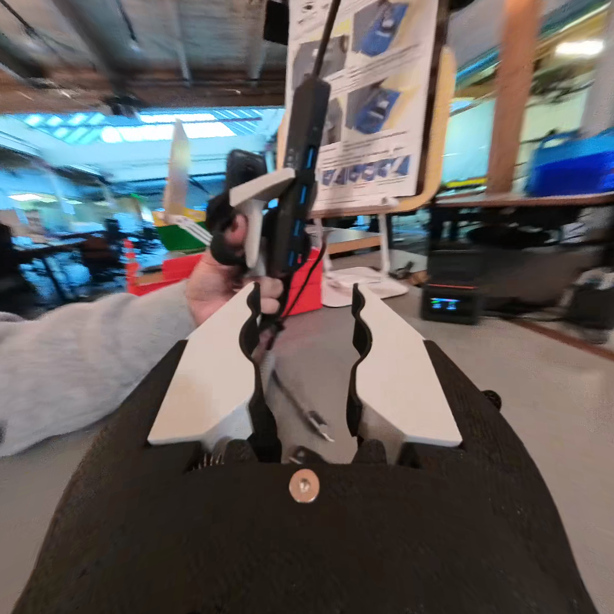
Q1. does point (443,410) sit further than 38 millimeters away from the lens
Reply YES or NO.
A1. YES

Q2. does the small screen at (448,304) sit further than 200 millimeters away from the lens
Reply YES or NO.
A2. YES

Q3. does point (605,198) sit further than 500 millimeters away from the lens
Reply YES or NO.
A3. YES

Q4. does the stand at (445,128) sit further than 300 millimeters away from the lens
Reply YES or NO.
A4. YES

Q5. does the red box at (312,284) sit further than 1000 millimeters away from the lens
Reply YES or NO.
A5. NO

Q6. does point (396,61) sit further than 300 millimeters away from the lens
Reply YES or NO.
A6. YES

